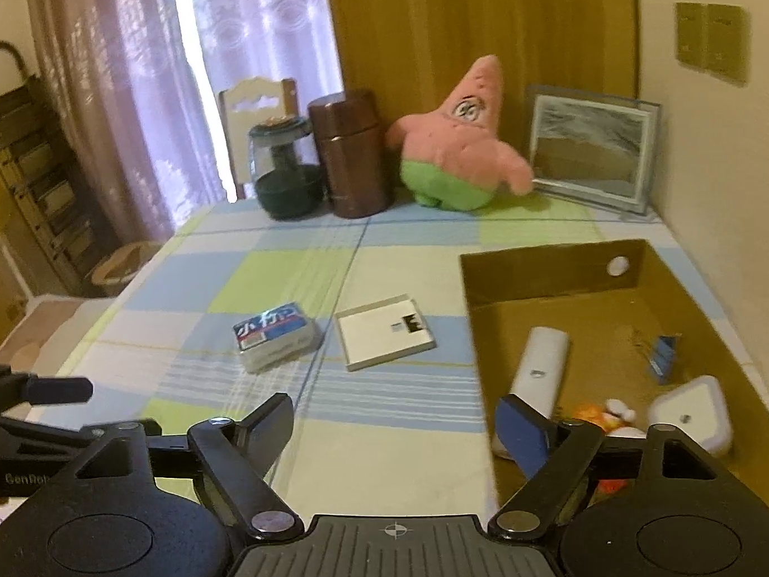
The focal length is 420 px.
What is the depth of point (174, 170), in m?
1.636
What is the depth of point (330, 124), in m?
0.576
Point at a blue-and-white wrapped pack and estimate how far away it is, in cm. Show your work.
Location: (276, 340)
Edges: (239, 351), (313, 320)
Size in the image = √((313 − 239)² + (351 − 320)²) = 80 px
Real size ≈ 8.3 cm
Depth = focal length × real size ÷ size in the image = 420 × 8.3 ÷ 80 = 43.6 cm
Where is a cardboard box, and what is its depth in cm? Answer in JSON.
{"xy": [552, 255], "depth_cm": 40.4}
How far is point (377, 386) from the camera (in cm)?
37.6
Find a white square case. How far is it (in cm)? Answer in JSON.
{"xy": [688, 414], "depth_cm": 23.7}
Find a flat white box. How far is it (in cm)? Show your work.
Location: (384, 337)
Edges: (341, 342), (425, 321)
Size in the image = √((425 − 341)² + (342 − 321)²) = 87 px
Real size ≈ 8.9 cm
Depth = focal length × real size ÷ size in the image = 420 × 8.9 ÷ 87 = 43.0 cm
